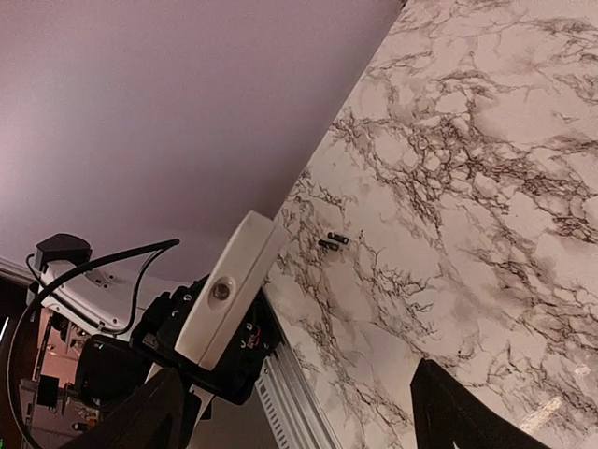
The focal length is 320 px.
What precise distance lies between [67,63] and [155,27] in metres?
0.187

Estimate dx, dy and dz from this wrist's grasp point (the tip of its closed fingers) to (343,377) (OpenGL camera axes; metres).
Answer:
(0.069, -0.162, -0.311)

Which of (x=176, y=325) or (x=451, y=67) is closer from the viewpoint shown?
(x=176, y=325)

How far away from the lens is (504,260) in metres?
0.284

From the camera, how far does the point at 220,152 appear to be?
66.4cm

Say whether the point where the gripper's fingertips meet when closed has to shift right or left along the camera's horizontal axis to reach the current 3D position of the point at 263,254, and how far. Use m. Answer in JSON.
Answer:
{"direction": "left", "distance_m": 0.020}

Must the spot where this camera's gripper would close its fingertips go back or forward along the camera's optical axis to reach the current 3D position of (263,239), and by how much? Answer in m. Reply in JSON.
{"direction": "forward", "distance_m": 0.102}

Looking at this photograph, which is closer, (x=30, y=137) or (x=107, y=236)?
(x=30, y=137)

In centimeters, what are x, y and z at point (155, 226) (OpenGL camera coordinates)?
(-30.8, -1.1, -68.8)

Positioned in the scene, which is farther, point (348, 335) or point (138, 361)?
point (348, 335)

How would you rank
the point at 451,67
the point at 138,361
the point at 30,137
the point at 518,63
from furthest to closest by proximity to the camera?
the point at 30,137
the point at 451,67
the point at 518,63
the point at 138,361

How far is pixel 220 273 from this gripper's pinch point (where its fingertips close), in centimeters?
10.9

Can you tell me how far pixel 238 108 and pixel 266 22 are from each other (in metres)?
0.192

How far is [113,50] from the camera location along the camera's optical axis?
0.490 m

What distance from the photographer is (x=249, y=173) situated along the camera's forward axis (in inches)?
27.83

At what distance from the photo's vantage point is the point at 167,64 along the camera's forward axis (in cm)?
54.3

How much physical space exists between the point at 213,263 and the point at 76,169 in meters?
0.398

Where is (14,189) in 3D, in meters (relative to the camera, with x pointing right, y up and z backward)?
(-0.610, 0.072, -0.524)

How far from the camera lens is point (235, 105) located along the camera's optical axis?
0.629m

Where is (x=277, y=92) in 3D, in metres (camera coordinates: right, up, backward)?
(-0.031, 0.274, -0.644)

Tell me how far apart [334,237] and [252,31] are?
436 mm

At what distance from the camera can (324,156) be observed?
627 millimetres

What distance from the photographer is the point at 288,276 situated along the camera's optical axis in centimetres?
59.4

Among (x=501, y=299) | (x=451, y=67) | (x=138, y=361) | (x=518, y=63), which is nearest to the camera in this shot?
(x=138, y=361)

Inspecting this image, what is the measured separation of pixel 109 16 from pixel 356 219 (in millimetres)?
589

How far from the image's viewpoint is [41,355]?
2.704 meters

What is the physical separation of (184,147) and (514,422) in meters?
0.693
